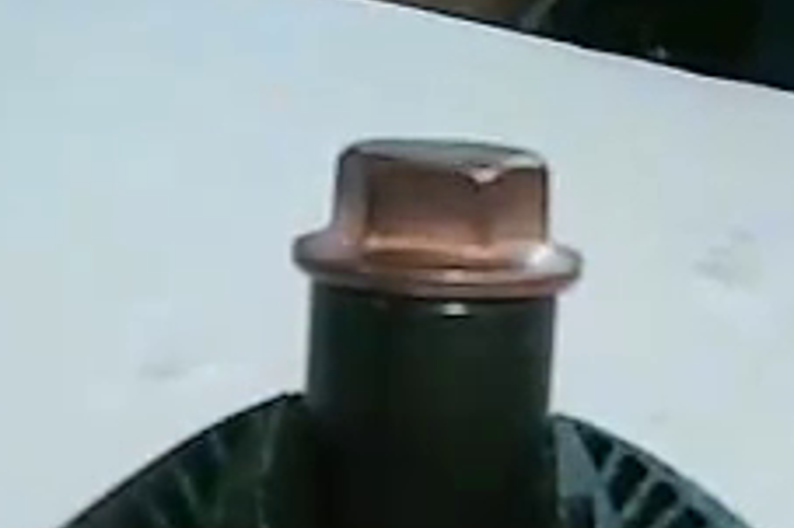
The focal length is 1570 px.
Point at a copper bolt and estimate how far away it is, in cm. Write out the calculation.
Location: (435, 222)
Edge pixels: (434, 294), (444, 144)
Size in pixels = sqrt((444 - 434)^2 + (294 - 144)^2) = 150 px
True size: about 1.2 cm
Distance from the camera = focal length * true size / size in pixels = 1570 * 1.2 / 150 = 12.6 cm
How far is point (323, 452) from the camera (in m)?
0.122
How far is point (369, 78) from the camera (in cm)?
46.8
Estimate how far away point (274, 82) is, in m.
0.465
